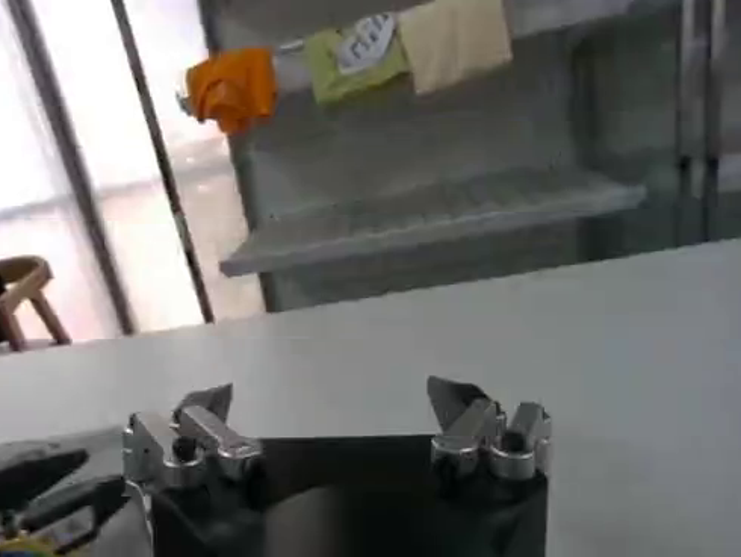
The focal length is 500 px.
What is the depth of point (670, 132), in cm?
121.9
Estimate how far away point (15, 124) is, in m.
1.787
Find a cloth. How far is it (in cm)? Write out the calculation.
Location: (454, 32)
Edges: (405, 53), (507, 26)
Size in pixels = √((507 - 405)² + (53 - 26)²) = 106 px
True size ≈ 19.1 cm
Distance from the camera = focal length · true size / size in pixels = 500 · 19.1 / 106 = 90.1 cm
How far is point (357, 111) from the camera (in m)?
1.344
